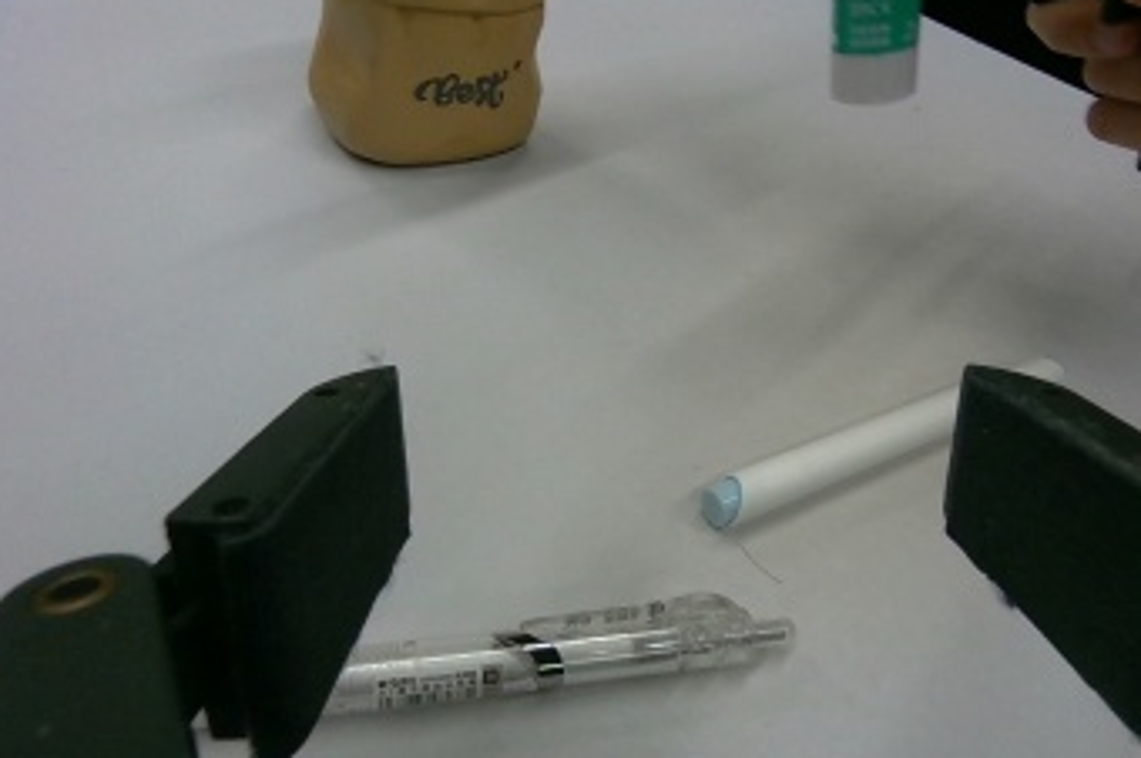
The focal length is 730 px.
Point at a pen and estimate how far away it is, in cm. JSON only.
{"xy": [686, 632], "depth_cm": 15.6}
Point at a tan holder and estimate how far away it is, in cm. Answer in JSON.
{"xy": [424, 78], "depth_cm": 24.2}
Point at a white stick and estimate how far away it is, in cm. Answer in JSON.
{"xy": [780, 481], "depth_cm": 18.8}
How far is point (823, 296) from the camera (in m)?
0.265
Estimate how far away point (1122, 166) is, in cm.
40.8
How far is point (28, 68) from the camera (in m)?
0.266
